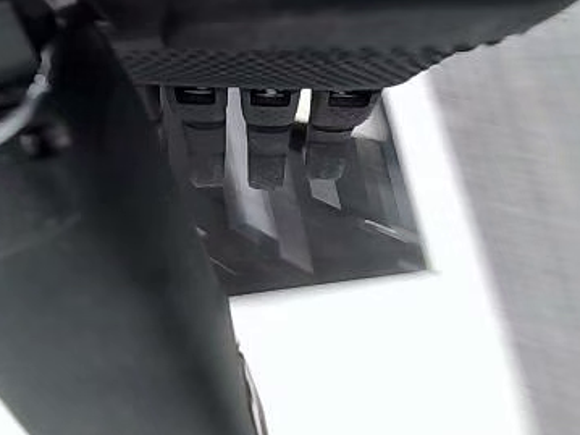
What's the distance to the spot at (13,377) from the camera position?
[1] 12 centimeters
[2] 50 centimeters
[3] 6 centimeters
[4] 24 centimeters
3
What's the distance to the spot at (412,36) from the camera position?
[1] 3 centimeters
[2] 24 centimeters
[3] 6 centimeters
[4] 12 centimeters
3
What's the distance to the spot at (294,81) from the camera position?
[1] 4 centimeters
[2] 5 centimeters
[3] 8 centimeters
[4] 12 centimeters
3
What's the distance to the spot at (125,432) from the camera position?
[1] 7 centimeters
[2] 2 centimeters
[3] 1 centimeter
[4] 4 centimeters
1
